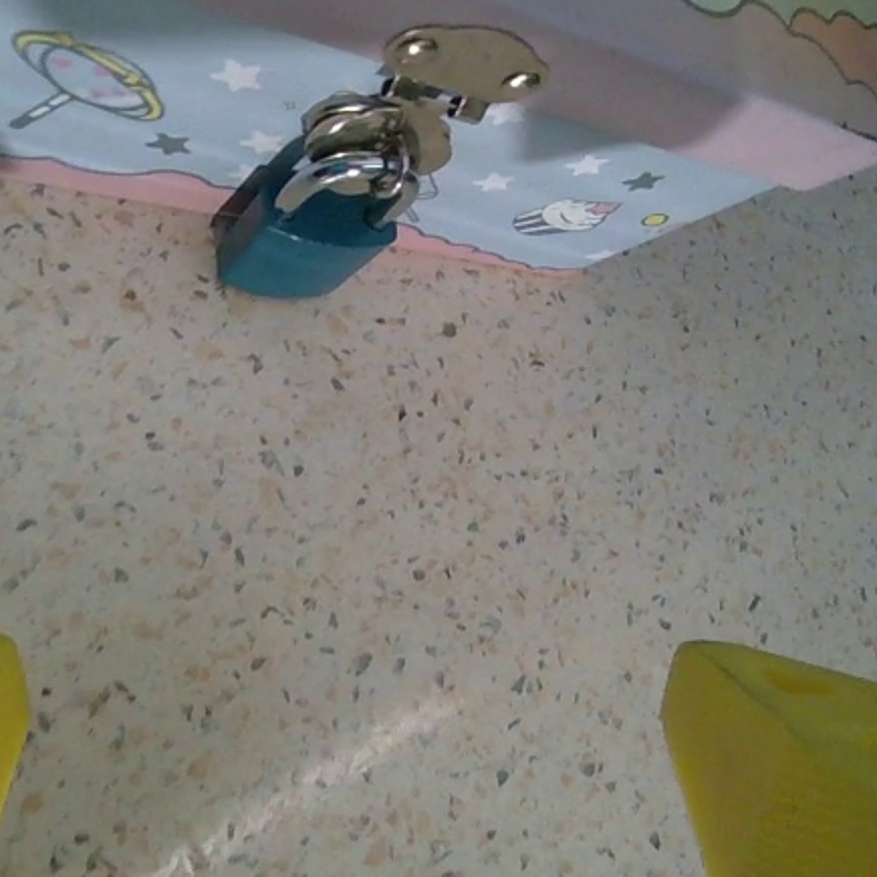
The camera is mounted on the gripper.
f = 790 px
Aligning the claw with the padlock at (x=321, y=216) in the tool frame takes 0.4 cm left and 4.0 cm up.
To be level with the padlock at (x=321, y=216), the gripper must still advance 5.8 cm.
